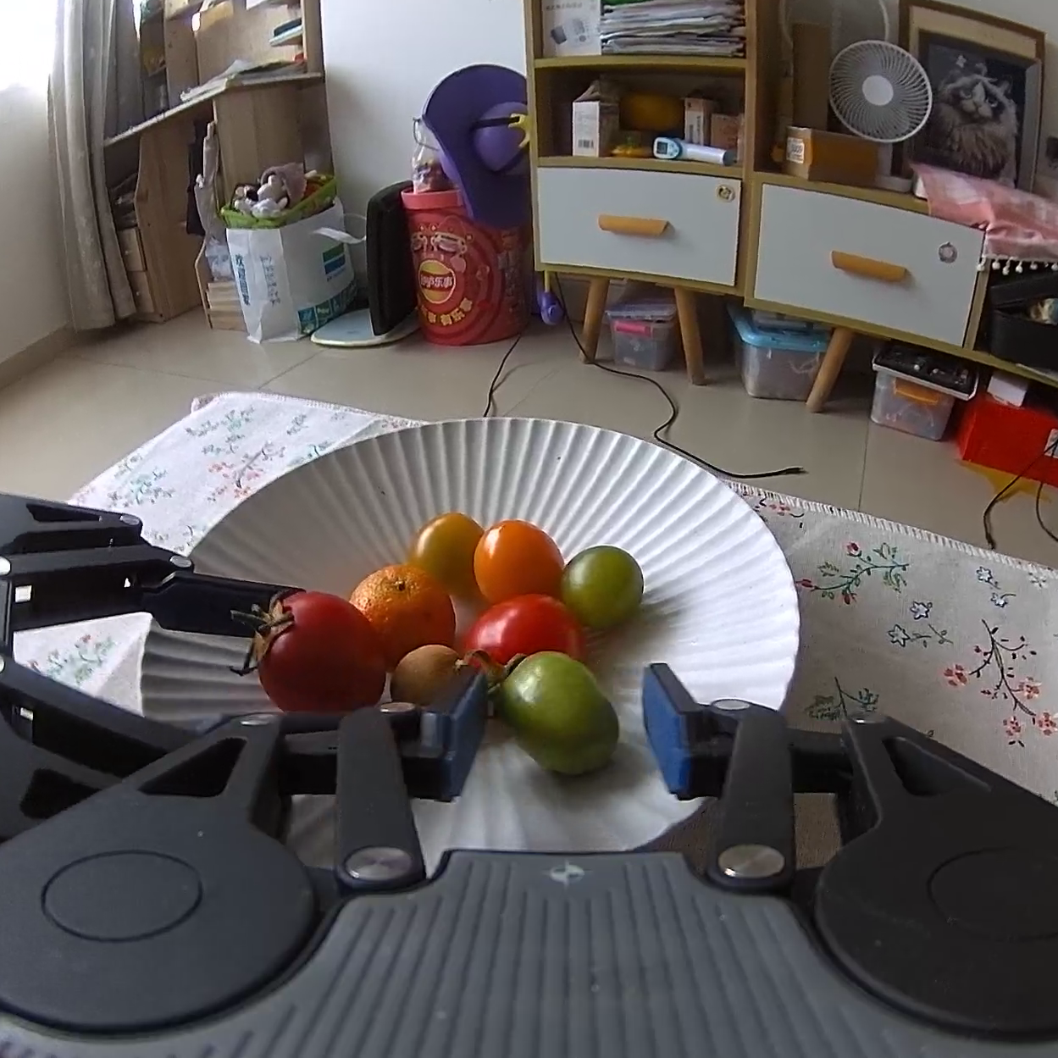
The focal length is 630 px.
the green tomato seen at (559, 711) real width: 2.3cm.
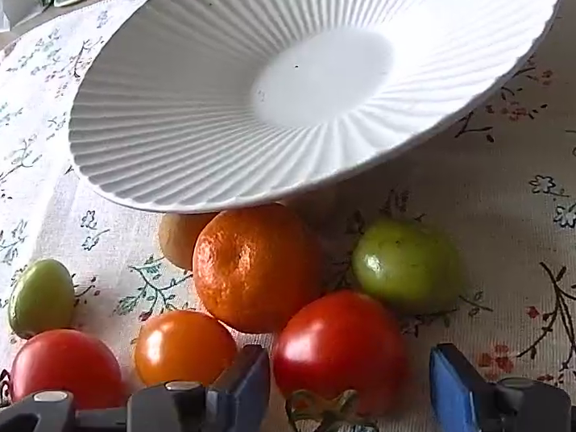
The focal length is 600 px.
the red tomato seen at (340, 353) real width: 3.5cm.
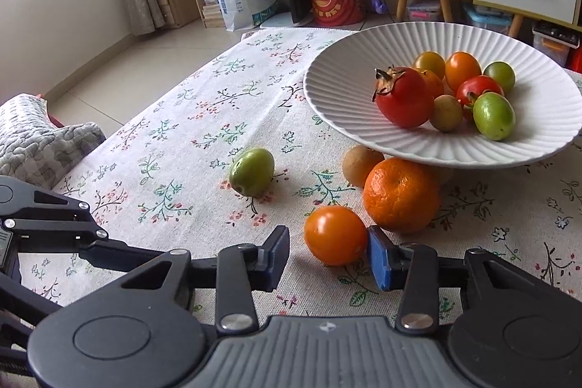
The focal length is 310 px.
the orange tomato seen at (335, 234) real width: 2.8cm.
